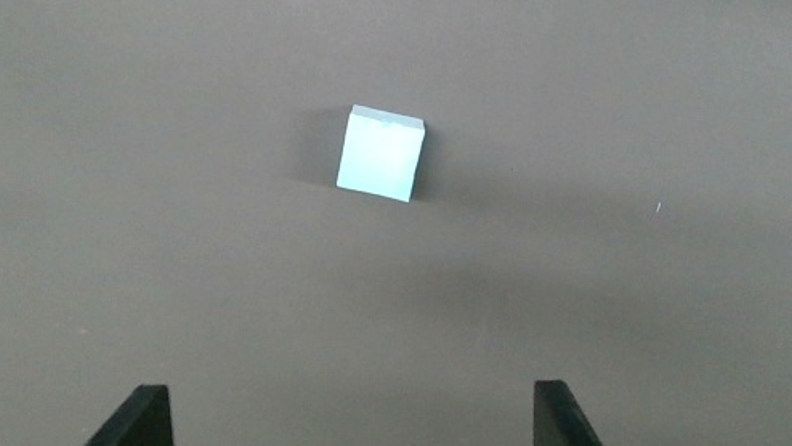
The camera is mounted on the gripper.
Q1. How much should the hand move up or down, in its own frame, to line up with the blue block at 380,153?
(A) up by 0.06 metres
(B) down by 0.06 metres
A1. A

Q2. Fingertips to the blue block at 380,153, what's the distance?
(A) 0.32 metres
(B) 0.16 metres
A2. A

